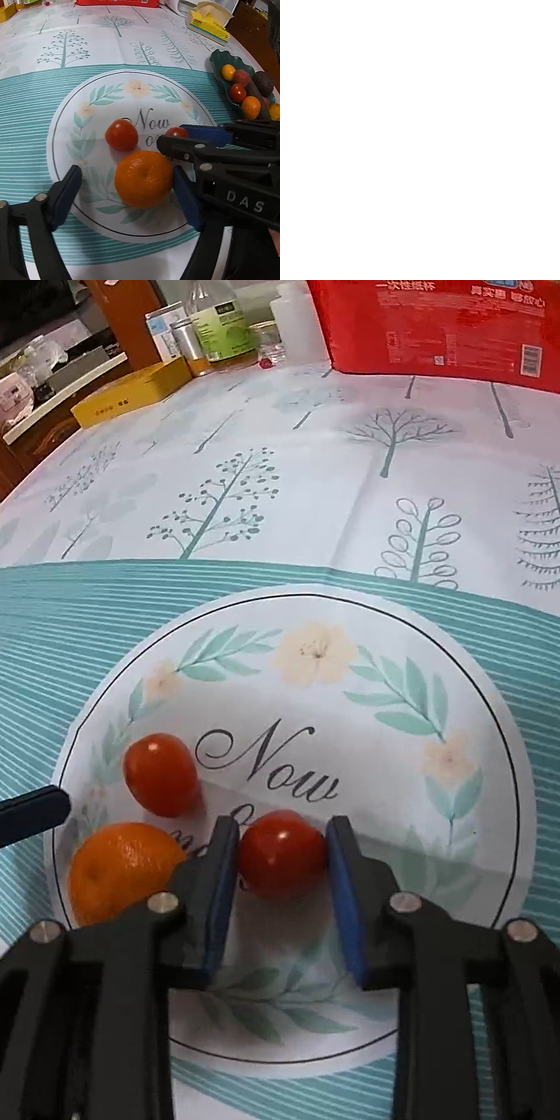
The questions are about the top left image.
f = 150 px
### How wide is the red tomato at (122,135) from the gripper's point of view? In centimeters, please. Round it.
about 3 centimeters

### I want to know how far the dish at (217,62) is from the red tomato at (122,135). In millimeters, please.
about 256 millimeters

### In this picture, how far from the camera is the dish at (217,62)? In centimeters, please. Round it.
about 23 centimeters

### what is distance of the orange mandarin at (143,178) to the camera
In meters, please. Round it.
about 0.10 meters

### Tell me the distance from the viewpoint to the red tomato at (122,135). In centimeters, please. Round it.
about 12 centimeters

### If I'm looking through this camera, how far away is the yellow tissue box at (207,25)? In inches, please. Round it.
about 12 inches

